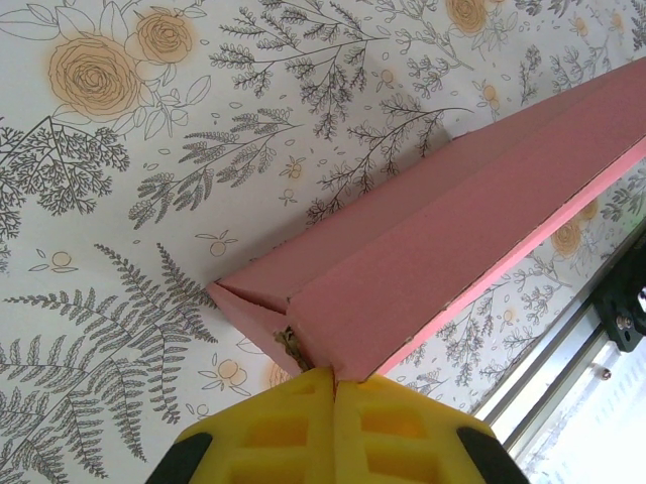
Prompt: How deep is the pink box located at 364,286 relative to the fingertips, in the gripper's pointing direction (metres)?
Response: 0.015 metres

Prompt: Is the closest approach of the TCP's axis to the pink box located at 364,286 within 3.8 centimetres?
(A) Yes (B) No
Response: A

